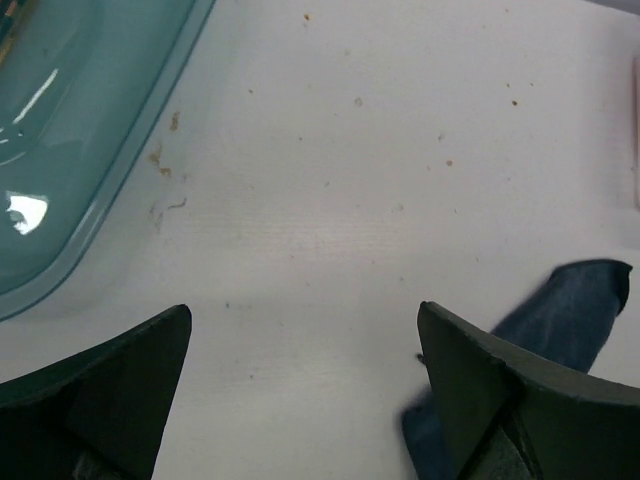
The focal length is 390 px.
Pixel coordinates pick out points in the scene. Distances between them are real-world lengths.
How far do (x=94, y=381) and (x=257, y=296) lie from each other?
0.802ft

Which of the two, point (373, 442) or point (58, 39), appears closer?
point (58, 39)

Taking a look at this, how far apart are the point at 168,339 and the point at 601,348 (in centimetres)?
47.8

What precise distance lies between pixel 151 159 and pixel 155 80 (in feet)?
0.207

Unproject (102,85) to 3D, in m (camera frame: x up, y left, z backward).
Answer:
(0.117, 0.166, -0.286)

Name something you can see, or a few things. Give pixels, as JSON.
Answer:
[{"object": "clear teal plastic tub", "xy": [60, 151]}]

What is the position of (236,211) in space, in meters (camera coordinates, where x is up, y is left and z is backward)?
(0.026, 0.075, -0.325)

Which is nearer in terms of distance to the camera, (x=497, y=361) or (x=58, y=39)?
(x=497, y=361)

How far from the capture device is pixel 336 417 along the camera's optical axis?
1.130ft

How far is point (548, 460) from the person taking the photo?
6.6 centimetres

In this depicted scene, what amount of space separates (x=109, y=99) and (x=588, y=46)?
499 millimetres

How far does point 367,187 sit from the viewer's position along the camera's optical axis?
35.8 centimetres

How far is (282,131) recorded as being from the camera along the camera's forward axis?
337 millimetres

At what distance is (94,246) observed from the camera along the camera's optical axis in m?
0.294

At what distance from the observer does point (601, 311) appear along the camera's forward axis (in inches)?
16.61

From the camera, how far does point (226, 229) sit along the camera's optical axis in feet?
1.057

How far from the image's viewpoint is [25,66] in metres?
0.276

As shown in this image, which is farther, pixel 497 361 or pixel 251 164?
pixel 251 164
